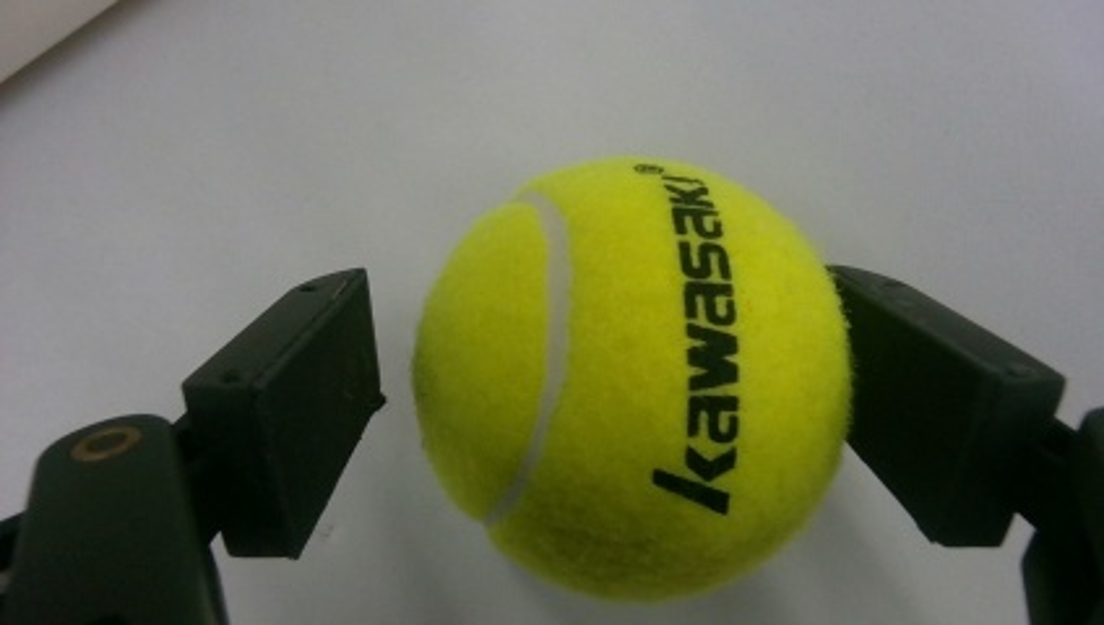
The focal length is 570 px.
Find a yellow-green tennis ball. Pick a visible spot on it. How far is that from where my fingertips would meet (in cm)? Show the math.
Where the fingertips would meet: at (595, 345), depth ≈ 11.2 cm
Yellow-green tennis ball: at (634, 363), depth ≈ 6.8 cm
Ahead = object depth − fingertip depth = 6.8 − 11.2 = -4.4 cm
Right of the fingertips ≈ 0.1 cm
Down from the fingertips ≈ 0.0 cm
Distance = √(ahead² + right² + down²) = √((-4.4)² + 0.1² + 0.0²) = 4.4 cm
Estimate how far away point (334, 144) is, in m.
0.140
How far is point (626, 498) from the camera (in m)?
0.070
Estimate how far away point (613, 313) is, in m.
0.070
